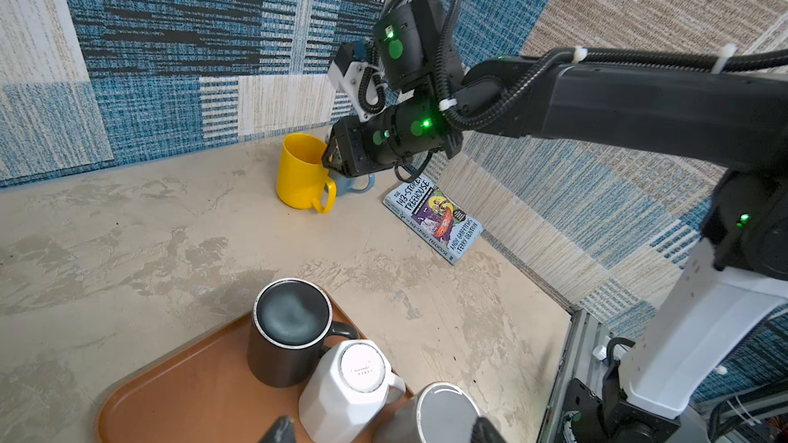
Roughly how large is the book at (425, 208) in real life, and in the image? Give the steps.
True span ~ 19.5 cm
Edge pixels: (399, 185), (469, 247)
Apparent span = sqrt((469 - 399)**2 + (247 - 185)**2) = 94 px
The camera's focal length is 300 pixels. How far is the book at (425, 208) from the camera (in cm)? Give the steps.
Depth = focal length * true span / apparent span = 300 * 19.5 / 94 = 62.2 cm
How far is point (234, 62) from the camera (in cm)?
52.6
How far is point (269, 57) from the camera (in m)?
0.57
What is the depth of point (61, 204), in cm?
39.5
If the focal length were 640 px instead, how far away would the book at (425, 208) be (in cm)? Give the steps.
Depth = focal length * true span / apparent span = 640 * 19.5 / 94 = 132.8 cm
